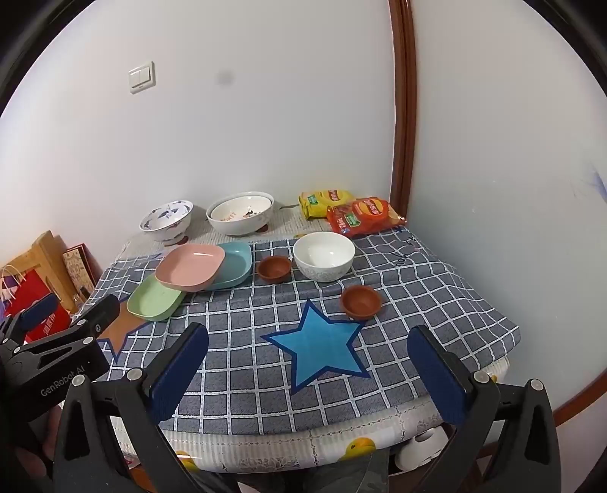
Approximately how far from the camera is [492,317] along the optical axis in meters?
0.367

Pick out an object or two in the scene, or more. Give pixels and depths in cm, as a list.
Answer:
- table (304,444): 23.1 cm

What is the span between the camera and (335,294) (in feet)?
1.405

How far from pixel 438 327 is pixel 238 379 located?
34.0 cm

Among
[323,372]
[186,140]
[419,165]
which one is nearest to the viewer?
[323,372]

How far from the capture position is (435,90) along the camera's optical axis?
0.463 metres

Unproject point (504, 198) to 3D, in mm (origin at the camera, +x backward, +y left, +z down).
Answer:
(-371, -438, -133)

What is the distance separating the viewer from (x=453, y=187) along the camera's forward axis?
0.536 metres

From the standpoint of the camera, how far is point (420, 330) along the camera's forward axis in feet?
0.319

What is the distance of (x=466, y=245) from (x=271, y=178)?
2.014ft

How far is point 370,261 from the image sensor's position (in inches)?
19.87

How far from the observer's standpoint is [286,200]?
2.483 feet

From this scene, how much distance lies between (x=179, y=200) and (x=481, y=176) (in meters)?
0.880

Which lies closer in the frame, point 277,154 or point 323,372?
point 323,372

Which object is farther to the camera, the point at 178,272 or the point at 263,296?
the point at 178,272

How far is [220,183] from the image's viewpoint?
677mm

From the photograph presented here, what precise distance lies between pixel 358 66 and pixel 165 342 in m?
0.866

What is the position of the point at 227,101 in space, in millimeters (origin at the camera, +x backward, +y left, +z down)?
(-533, 231, -450)
